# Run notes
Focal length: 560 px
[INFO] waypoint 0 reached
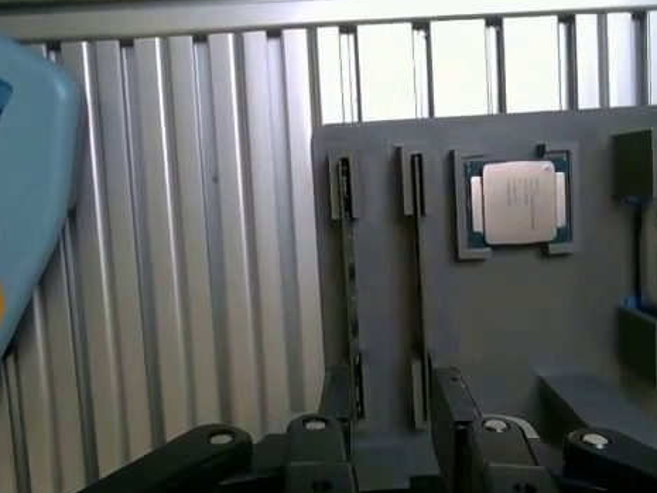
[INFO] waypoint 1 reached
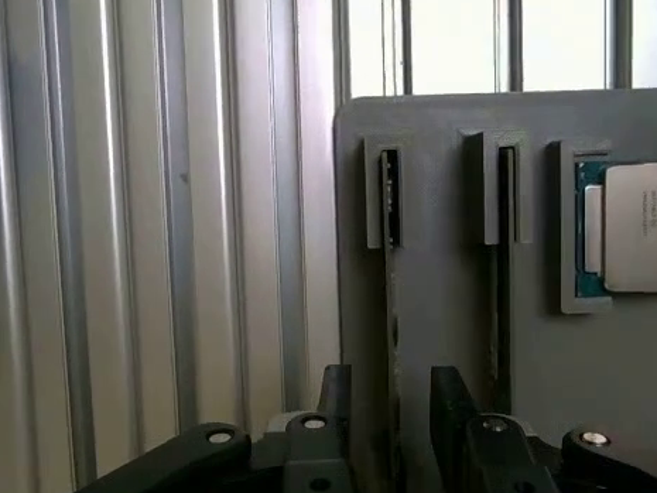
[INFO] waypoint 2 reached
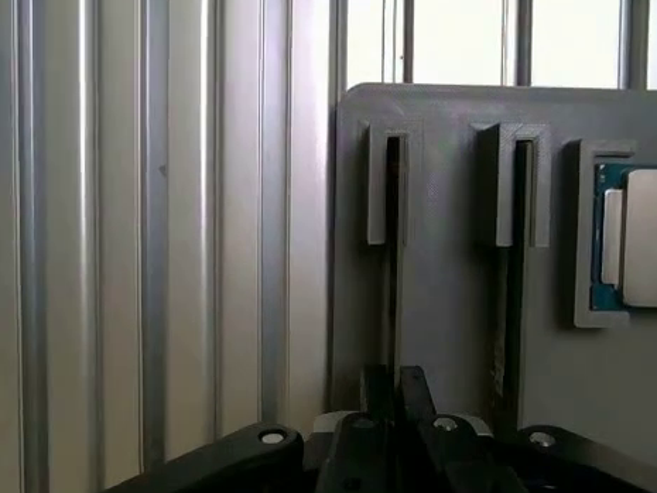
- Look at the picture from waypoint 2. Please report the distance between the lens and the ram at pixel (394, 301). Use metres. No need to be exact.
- 0.17 m.
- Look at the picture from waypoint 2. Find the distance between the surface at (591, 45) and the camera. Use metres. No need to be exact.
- 0.18 m.
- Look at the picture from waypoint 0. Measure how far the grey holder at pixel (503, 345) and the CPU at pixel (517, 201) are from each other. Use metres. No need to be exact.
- 0.08 m.
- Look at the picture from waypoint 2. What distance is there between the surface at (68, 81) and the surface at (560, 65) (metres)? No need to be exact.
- 0.16 m.
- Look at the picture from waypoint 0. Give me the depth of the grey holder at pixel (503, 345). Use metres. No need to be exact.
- 0.30 m.
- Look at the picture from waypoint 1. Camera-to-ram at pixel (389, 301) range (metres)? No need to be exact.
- 0.19 m.
